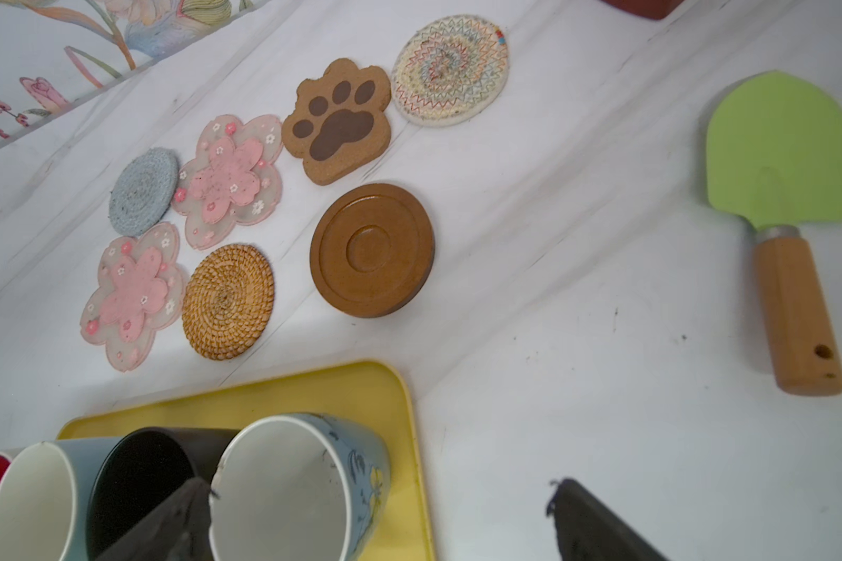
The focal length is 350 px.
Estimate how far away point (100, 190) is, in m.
0.459
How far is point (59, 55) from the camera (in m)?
0.506
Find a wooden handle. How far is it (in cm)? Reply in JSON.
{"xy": [796, 317], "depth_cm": 18.0}
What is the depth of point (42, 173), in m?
0.517
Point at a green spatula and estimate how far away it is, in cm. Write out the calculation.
Pixel: (782, 176)
Edge pixels: (778, 71), (787, 392)
Size in pixels = sqrt((787 - 778)^2 + (392 - 71)^2) = 321 px
Physical size ≈ 19.2 cm
Depth = focal length * physical size / size in pixels = 350 * 19.2 / 321 = 20.9 cm
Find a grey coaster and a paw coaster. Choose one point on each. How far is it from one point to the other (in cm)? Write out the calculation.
Grey coaster: at (146, 182), depth ≈ 42.0 cm
Paw coaster: at (336, 132), depth ≈ 33.9 cm
Gap across the image ≈ 23.5 cm
Depth gap = 42.0 - 33.9 = 8.1 cm
Total distance = sqrt(gap across the image^2 + depth gap^2) = sqrt(23.5^2 + 8.1^2) = 24.9 cm
